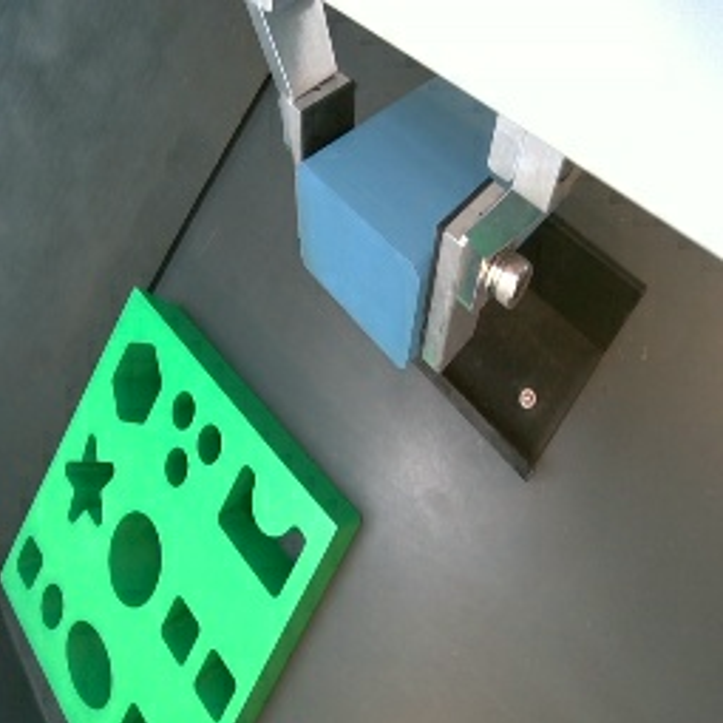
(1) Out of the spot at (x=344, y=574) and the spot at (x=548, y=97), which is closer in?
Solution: The spot at (x=548, y=97), by the look of it.
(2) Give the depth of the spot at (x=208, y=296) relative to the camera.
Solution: About 39.7 cm.
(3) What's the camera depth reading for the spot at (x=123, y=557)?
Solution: Depth: 34.9 cm.
